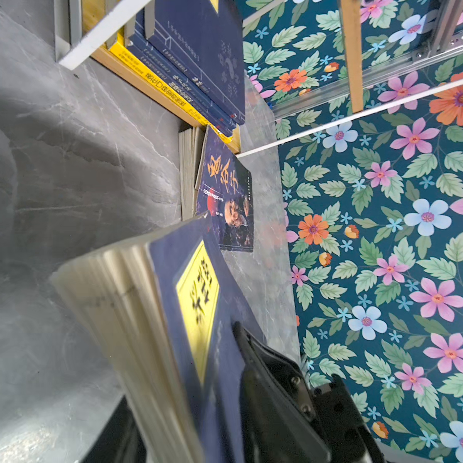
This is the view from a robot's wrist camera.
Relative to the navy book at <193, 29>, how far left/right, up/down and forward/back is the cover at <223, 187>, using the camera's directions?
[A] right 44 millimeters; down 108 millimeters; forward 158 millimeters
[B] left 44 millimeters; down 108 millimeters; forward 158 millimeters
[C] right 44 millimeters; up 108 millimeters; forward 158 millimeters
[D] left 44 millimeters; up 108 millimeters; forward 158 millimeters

[A]

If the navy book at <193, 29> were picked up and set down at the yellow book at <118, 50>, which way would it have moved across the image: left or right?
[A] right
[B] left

[B]

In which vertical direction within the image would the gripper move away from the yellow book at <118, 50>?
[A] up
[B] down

[B]

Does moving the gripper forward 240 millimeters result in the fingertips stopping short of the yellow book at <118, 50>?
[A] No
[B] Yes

[A]

